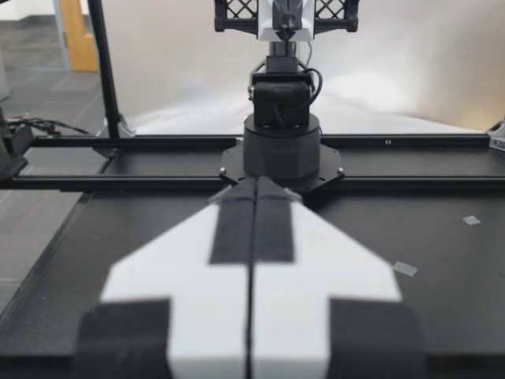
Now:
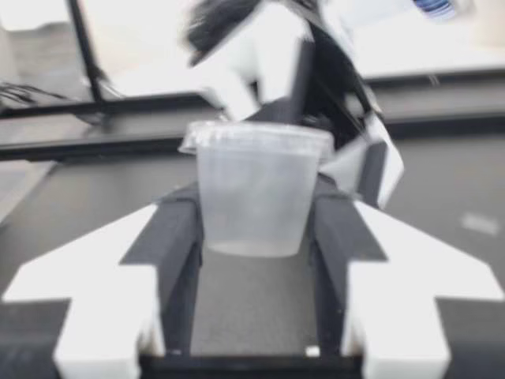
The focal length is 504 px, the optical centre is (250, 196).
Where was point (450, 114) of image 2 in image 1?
[396, 178]
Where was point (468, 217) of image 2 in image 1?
[397, 264]
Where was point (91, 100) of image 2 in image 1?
[108, 136]
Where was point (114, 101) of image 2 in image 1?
[127, 138]
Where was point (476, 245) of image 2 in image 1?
[399, 286]
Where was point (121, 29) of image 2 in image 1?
[137, 79]
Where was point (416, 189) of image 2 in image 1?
[364, 239]
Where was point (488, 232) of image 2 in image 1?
[410, 274]
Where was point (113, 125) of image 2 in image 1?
[126, 161]
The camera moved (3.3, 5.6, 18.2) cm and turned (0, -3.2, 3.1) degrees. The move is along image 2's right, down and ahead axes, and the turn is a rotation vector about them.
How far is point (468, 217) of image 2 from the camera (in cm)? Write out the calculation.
In image 1: (397, 264)
Lens distortion: small
With the camera's turn undone = (397, 264) rotated by (0, 3.2, -3.1) degrees = (432, 256)
Disparity in y = 256 - 217 = 39 px
Pixels from centre = 256 - 196 = 60 px
Depth = (focal length * move down - pixels from centre * move ahead) / disparity = (504 * 5.6 - 60 * 18.2) / 39 = (2822.4 - 1092) / 39 = 1730.4 / 39 = 44.4 cm
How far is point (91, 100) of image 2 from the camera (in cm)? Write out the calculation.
In image 1: (108, 136)
Lens distortion: small
With the camera's turn undone = (108, 136) rotated by (0, 3.2, -3.1) degrees = (135, 144)
Disparity in x = 135 - 91 = 44 px
Pixels from centre = 135 - 250 = -115 px
Depth = (focal length * move right - pixels from centre * move ahead) / disparity = (504 * 3.3 - (-115) * 18.2) / 44 = (1663.2 - (-2093)) / 44 = 3756.2 / 44 = 85.4 cm
